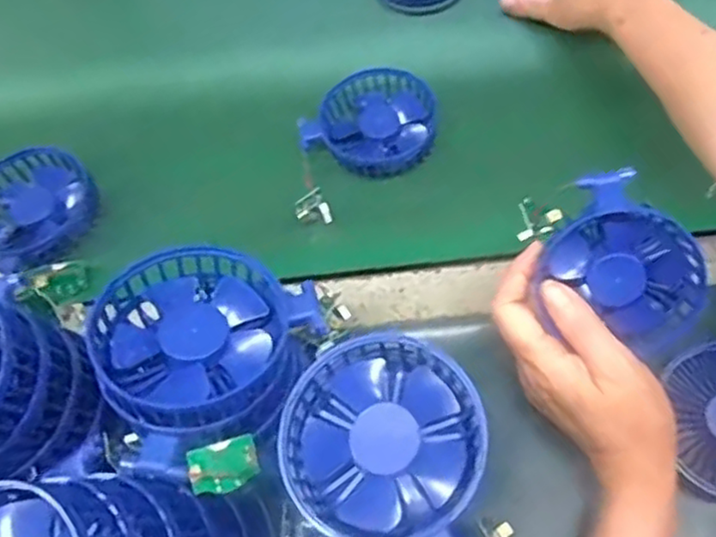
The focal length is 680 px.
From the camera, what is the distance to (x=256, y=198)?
1.799 ft

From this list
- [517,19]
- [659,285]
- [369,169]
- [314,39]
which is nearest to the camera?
[659,285]

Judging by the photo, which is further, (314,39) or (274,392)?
(314,39)

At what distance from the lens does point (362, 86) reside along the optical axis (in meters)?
0.528

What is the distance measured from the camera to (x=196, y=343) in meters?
0.339

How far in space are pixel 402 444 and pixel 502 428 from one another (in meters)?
0.129

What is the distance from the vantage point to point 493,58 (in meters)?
0.574

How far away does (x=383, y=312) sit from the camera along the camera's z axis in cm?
45.0

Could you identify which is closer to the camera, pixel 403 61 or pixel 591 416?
pixel 591 416

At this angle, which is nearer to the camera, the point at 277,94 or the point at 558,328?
the point at 558,328

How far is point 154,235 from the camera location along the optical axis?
518 mm

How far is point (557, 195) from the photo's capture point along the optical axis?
0.537 metres

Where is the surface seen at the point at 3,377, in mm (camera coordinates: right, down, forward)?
(-160, 49, 337)

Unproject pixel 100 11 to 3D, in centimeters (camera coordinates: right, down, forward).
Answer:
(-24.0, -24.3, 65.6)

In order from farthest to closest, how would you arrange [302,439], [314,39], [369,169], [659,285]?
[314,39], [369,169], [659,285], [302,439]

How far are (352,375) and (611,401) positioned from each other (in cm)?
13.5

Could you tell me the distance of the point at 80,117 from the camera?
1.959ft

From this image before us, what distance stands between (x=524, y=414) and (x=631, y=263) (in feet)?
0.405

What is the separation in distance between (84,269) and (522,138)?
1.143 ft

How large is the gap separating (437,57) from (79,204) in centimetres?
31.7

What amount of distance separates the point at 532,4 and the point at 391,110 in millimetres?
156

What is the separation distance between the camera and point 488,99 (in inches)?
22.33

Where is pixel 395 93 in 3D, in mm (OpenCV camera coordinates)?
(30, -139, 525)
